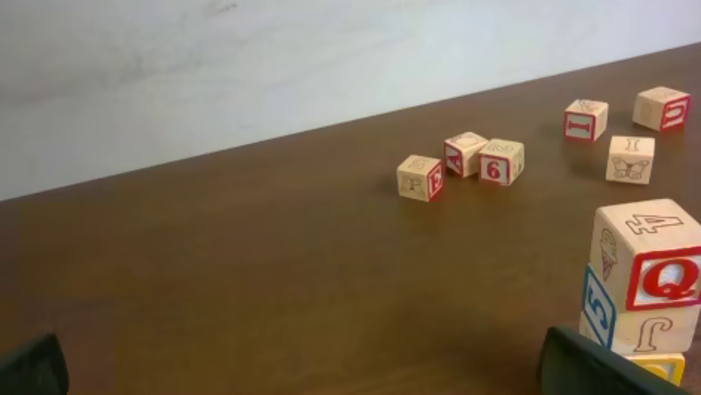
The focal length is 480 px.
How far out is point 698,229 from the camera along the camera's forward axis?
19.0cm

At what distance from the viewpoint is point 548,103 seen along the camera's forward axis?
1.911 feet

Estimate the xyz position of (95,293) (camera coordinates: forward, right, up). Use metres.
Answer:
(0.400, -0.221, -0.083)

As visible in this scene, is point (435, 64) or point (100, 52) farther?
point (435, 64)

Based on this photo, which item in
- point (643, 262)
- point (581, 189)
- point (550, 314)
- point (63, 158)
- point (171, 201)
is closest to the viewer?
point (643, 262)

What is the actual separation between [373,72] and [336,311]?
0.351 m

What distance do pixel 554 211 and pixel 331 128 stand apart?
11.92 inches

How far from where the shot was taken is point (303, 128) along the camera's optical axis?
24.42 inches

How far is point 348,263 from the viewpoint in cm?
38.6

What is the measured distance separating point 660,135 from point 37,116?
67.3 centimetres

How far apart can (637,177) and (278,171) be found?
34.1cm

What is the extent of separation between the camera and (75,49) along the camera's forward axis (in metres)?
0.515

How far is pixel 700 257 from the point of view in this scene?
7.26 inches

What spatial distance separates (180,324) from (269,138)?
0.315 meters

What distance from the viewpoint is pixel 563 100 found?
58.0cm

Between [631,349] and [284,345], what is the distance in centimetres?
20.0

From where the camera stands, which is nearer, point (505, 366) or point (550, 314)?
point (505, 366)

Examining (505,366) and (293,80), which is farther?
(293,80)

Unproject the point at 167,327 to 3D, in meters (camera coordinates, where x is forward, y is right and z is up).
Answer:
(0.353, -0.138, -0.098)

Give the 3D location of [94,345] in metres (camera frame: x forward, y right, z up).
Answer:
(0.346, -0.192, -0.111)

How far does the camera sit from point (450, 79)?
62.6 centimetres

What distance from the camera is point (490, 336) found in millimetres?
309

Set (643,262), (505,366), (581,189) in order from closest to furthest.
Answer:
(643,262), (505,366), (581,189)
